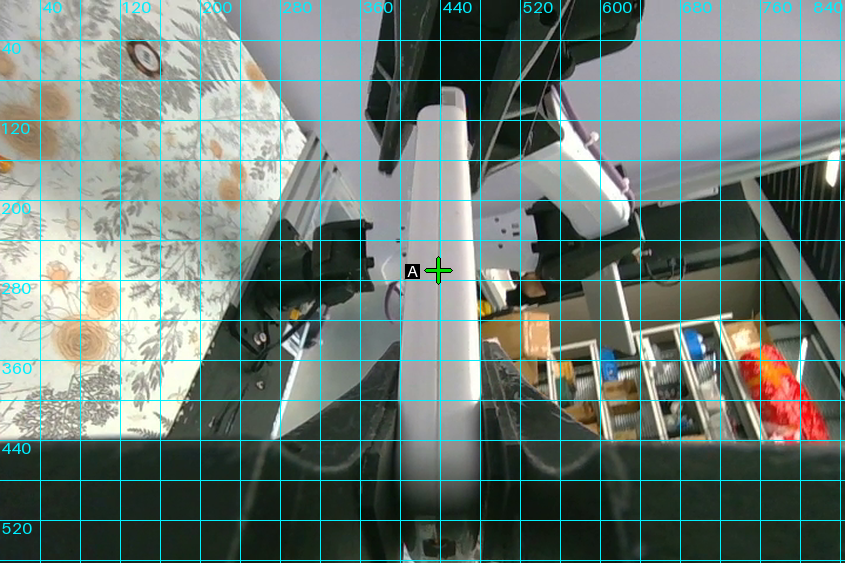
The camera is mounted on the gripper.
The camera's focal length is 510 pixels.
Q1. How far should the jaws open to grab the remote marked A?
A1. about 1.6cm

